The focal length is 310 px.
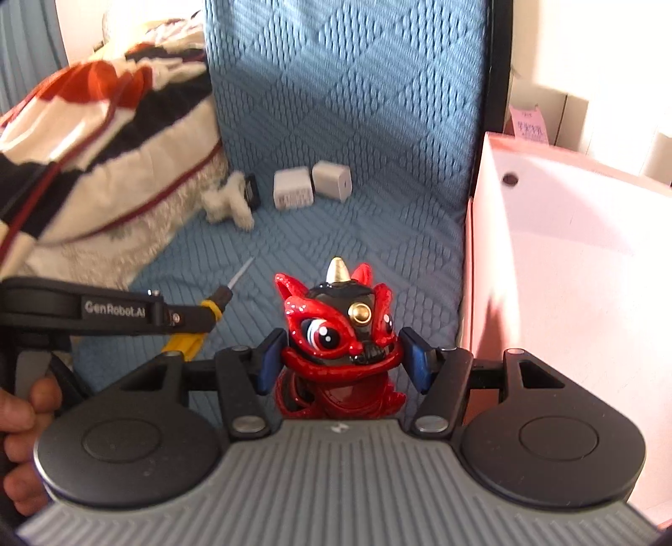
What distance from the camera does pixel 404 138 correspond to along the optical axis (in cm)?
32.8

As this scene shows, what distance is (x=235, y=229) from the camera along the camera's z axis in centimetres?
35.9

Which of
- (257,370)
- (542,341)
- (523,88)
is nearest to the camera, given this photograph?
(257,370)

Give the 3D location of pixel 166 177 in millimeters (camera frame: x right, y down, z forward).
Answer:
(-216, -100, 333)

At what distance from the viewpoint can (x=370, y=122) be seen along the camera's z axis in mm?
332

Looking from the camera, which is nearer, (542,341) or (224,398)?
(224,398)

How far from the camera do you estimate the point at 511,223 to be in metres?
0.319

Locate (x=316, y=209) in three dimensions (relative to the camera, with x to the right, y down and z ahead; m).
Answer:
(-0.030, -0.059, 0.378)

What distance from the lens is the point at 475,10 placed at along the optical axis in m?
0.201

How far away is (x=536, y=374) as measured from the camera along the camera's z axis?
0.073 metres

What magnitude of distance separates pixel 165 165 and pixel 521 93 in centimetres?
127.1

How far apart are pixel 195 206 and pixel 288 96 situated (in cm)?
19.1

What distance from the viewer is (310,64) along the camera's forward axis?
0.997ft

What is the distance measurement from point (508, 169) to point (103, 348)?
1.505ft

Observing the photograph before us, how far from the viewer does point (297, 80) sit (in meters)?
0.321

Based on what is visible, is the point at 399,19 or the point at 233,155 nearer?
the point at 399,19

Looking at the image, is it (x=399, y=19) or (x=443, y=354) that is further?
(x=399, y=19)

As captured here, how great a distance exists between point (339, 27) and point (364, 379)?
32.8 cm

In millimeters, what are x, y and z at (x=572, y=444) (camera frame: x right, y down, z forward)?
(46, 37, 40)

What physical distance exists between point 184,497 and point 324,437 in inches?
1.15

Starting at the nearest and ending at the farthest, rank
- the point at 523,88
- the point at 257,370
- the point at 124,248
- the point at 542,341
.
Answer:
the point at 257,370 < the point at 542,341 < the point at 124,248 < the point at 523,88

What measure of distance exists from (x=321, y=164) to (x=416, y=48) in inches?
7.27

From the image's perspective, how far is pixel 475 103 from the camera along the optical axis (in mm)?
264
